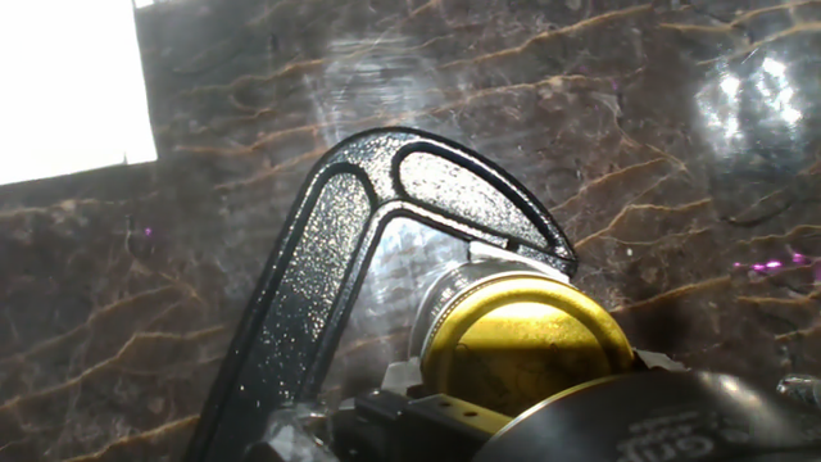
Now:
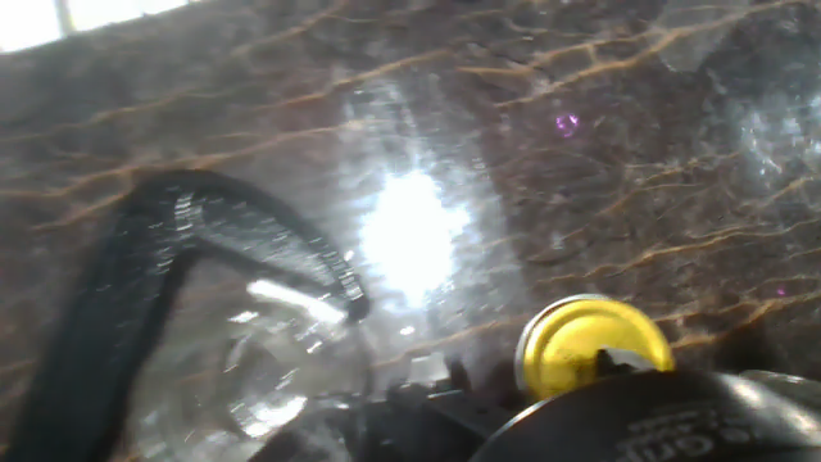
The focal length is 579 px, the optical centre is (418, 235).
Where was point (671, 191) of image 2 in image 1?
out of view
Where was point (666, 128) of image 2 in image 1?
out of view
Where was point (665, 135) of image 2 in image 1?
out of view
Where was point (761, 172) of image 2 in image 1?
out of view
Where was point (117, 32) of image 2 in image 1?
out of view
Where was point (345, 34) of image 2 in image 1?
out of view
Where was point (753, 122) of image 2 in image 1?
out of view
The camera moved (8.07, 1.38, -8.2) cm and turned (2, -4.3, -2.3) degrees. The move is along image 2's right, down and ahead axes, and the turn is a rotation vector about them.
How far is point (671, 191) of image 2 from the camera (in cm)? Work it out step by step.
Match in image 1: out of view, so can't triangulate
Depth by eye ~ 36.8 cm
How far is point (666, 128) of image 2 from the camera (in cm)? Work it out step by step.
Match in image 1: out of view, so can't triangulate
Depth by eye ~ 37.2 cm
